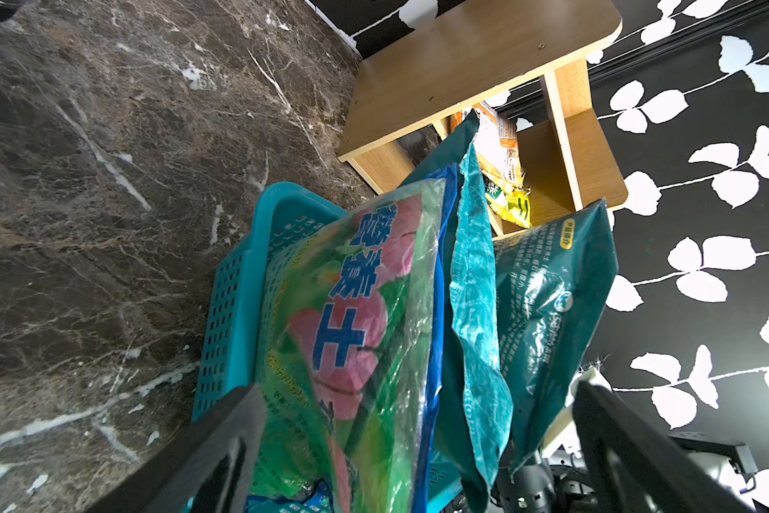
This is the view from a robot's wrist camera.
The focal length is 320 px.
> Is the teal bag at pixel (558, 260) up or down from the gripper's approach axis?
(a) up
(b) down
(b)
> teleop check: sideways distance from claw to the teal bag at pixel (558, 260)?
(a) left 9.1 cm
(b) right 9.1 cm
(b)
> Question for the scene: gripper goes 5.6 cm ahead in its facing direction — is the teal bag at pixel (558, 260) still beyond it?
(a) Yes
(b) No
(a)
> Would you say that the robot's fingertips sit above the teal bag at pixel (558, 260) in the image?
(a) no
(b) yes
(a)
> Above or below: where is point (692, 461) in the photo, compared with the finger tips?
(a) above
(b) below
(b)
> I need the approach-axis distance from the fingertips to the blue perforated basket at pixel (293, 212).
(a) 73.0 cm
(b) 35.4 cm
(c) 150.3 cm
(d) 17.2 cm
(d)
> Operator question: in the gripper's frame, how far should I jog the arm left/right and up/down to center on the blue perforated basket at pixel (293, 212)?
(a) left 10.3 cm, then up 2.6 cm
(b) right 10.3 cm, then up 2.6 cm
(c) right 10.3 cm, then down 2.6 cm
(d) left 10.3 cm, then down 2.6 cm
(d)
